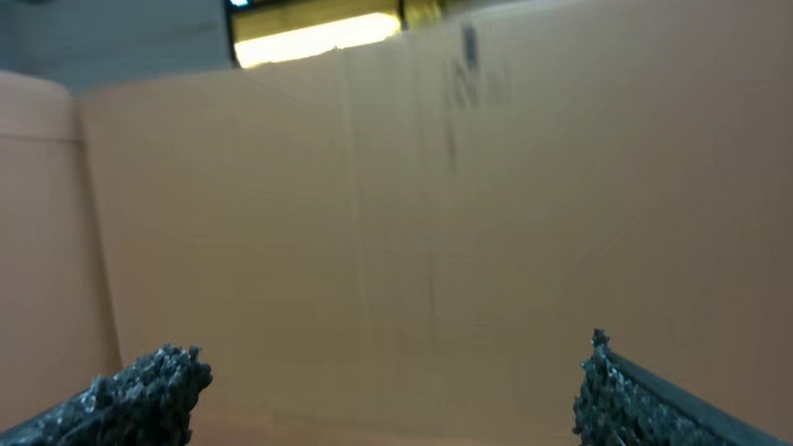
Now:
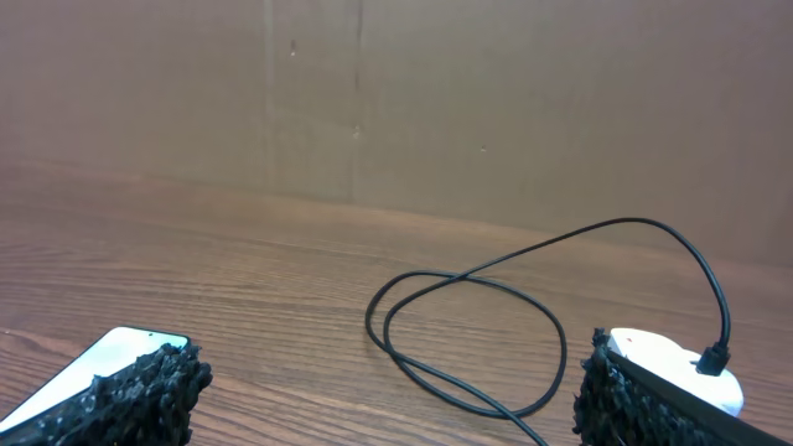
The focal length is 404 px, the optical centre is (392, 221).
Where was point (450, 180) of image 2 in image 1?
[525, 428]
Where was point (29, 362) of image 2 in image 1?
out of view
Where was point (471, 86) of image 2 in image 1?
[528, 355]
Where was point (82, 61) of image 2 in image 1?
[235, 344]
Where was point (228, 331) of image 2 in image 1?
out of view
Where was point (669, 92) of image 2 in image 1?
[697, 354]
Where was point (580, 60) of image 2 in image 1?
[612, 333]
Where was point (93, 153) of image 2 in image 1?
[236, 408]
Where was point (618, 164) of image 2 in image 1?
hidden
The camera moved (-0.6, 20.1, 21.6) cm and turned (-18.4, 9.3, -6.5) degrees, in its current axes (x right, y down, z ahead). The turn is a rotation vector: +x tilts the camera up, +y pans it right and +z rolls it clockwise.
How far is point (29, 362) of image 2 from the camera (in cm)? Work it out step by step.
Same point in image 1: out of view, so can't triangulate
Depth ≈ 31.8 cm
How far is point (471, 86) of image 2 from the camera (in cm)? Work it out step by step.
Same point in image 1: (528, 355)
Lens distortion: small
With the camera's turn undone = (528, 355) rotated by (18.4, -9.3, 6.5) degrees = (445, 228)
Disparity in y = 228 - 86 = 142 px
Pixels from centre = 228 - 221 = 7 px
Depth = (focal length · move down - pixels from centre · move ahead) / disparity = (404 · 20.1 - 7 · 21.6) / 142 = (8120.4 - 151.2) / 142 = 7969.2 / 142 = 56.1 cm
